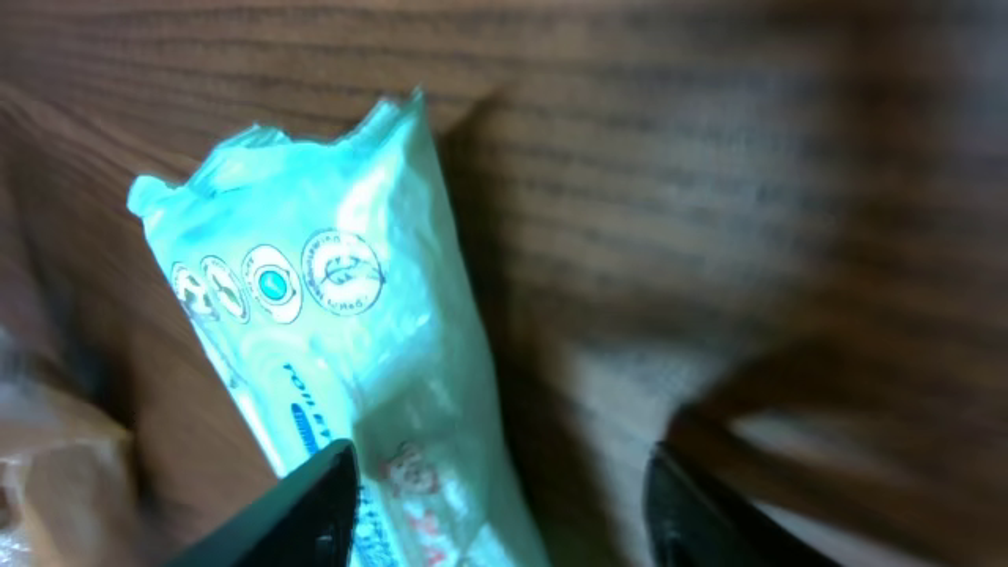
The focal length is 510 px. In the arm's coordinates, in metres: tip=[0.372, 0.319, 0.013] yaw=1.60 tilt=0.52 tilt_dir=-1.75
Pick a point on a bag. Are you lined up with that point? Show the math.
Bag: pixel (303, 243)
Going straight down, the gripper lands at: (498, 468)
Gap right in the image ≈ -0.027 m
Gap up in the image ≈ 0.043 m
Image right, in the arm's axes = (cos(yaw), sin(yaw)) = (cos(1.60), sin(1.60)) = (-0.029, 1.000)
Image up, in the arm's axes = (-sin(yaw), cos(yaw)) = (-1.000, -0.029)
Move = gap right × image right + gap up × image up = -0.027 × (-0.029, 1.000) + 0.043 × (-1.000, -0.029) = (-0.042, -0.028) m
Target = tip + move = (0.372, 0.319) + (-0.042, -0.028) = (0.330, 0.291) m
Length of the move = √((-0.042)² + (-0.028)²) = 0.050 m
Lined up (within 0.02 m)? 0.050 ≥ 0.02, so no
